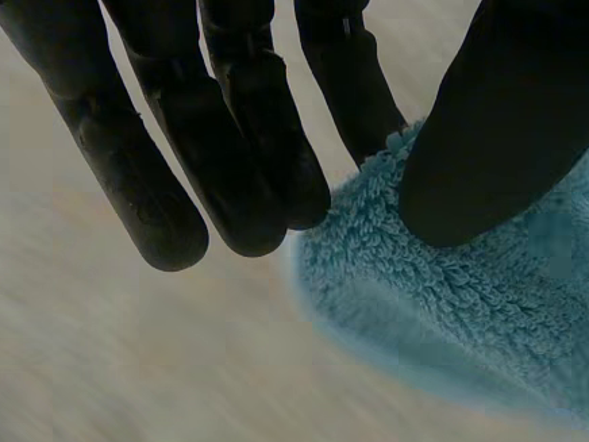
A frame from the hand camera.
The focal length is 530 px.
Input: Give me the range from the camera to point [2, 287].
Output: 543 millimetres
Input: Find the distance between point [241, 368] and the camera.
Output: 540 millimetres
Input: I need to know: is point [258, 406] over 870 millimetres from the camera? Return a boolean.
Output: False
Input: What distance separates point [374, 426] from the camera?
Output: 536 millimetres
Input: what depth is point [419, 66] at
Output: 610 millimetres
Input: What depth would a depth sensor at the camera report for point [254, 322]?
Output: 549 millimetres
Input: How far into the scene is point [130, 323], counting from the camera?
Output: 542 millimetres
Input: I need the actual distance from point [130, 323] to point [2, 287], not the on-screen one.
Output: 134 millimetres
